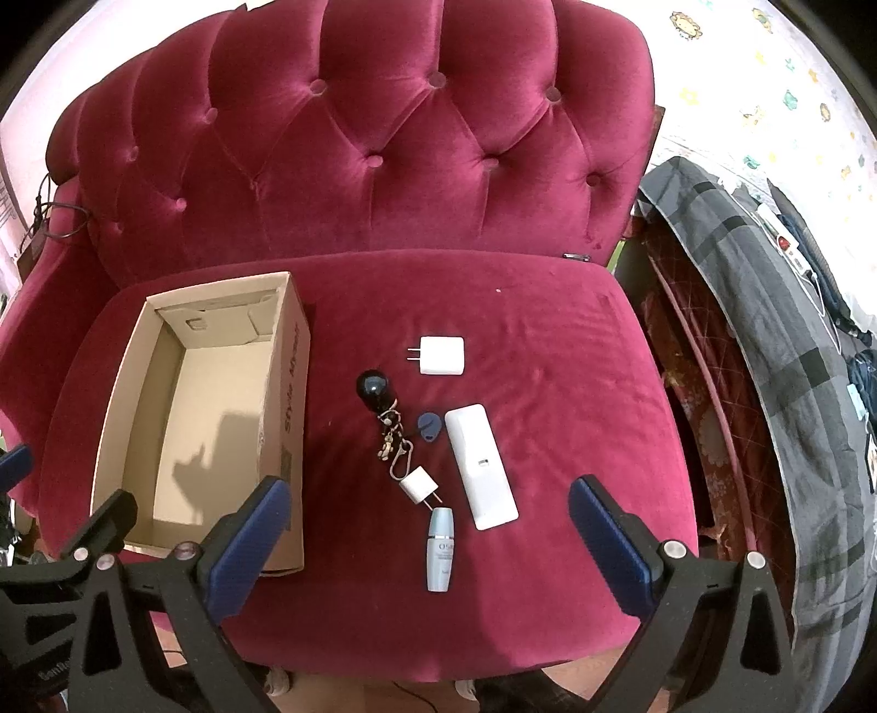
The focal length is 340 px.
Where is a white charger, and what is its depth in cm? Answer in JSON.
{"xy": [442, 356], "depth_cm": 38.7}
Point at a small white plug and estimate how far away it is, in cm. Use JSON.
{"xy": [420, 486], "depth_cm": 32.6}
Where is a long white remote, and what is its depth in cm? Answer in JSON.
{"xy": [481, 467], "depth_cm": 34.5}
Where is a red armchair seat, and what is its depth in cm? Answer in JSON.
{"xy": [576, 383], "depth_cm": 40.8}
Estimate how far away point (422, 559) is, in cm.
30.6
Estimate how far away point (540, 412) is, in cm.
38.9
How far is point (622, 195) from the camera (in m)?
0.46
